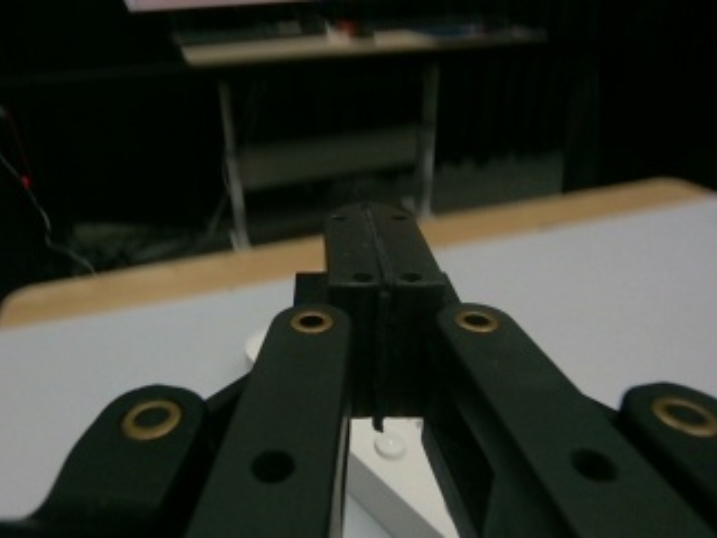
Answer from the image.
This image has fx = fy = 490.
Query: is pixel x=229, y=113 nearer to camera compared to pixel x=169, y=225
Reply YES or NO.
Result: YES
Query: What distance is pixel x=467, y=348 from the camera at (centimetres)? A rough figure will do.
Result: 7 cm
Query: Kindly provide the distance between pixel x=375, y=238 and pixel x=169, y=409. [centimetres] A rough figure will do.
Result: 5 cm
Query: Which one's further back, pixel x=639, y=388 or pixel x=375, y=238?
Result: Pixel x=375, y=238
